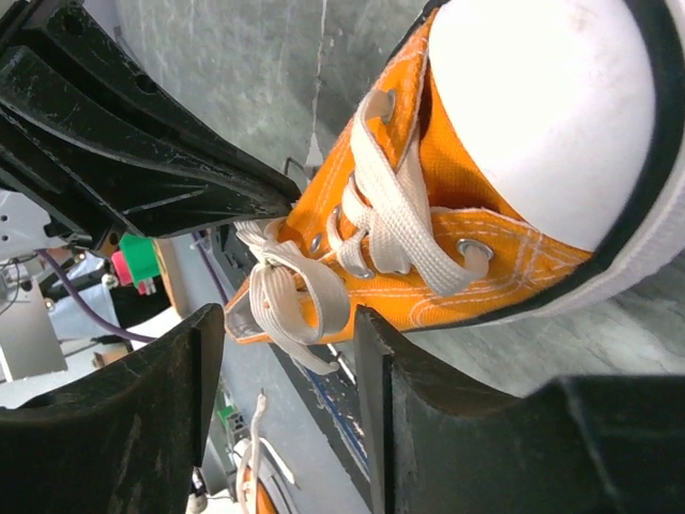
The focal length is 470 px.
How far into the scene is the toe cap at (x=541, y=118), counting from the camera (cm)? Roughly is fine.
It's 9 centimetres away.

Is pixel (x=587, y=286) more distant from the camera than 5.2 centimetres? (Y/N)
Y

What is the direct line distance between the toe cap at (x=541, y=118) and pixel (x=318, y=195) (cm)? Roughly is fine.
Looks like 9 centimetres.

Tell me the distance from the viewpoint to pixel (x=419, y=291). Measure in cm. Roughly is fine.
Its depth is about 15 centimetres.

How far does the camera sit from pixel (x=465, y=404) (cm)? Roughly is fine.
Approximately 7 centimetres.

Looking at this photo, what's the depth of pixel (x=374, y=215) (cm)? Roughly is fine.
Depth: 14 centimetres.

